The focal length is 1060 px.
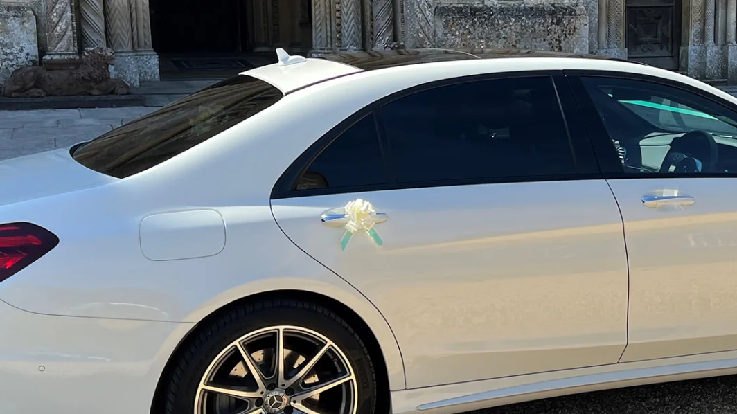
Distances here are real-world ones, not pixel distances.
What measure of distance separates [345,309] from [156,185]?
0.78 meters

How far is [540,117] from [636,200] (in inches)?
19.4

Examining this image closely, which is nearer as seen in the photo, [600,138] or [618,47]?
[600,138]

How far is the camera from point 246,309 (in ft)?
11.9

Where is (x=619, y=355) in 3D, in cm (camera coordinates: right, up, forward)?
(98, -58, 406)

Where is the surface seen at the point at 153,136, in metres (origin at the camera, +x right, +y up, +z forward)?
(-0.83, 0.27, 4.22)

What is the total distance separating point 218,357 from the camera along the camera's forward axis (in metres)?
3.61

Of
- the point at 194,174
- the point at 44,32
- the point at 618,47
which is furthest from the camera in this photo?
the point at 618,47

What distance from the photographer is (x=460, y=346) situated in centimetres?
386

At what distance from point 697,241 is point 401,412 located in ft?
4.37

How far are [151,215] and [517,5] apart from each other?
11704mm

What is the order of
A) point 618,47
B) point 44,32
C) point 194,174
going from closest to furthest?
1. point 194,174
2. point 44,32
3. point 618,47

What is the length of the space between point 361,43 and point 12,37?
4.66 metres

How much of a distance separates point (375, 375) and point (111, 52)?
10039 mm

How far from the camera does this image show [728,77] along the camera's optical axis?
16409mm

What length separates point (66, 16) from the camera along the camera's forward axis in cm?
1288

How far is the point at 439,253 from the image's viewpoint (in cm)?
377

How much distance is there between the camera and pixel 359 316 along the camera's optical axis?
12.3 feet

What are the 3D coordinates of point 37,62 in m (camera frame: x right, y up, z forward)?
(-3.90, 1.71, 12.95)

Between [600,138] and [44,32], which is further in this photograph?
[44,32]

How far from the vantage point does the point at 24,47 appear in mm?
12887

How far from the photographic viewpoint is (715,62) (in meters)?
16.5
